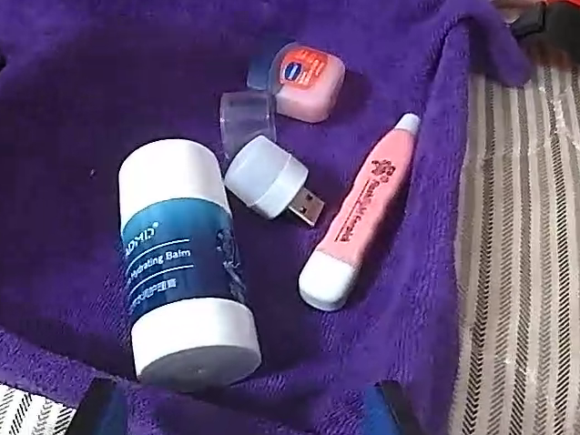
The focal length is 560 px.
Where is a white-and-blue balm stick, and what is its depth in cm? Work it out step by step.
Position in the image: (184, 259)
Opposite edges: (125, 274), (239, 255)
Apparent size = √((239 - 125)² + (274 - 255)²) = 116 px
Actual size ≈ 3.4 cm
Distance = focal length · actual size / apparent size = 560 · 3.4 / 116 = 16.4 cm
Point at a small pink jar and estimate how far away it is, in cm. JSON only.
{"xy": [302, 79], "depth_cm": 21.5}
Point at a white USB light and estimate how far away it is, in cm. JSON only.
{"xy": [270, 177], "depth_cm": 18.6}
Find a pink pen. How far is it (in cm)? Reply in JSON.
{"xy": [357, 210], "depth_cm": 18.6}
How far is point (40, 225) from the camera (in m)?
0.21
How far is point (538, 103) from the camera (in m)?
0.23
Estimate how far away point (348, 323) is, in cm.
17.7
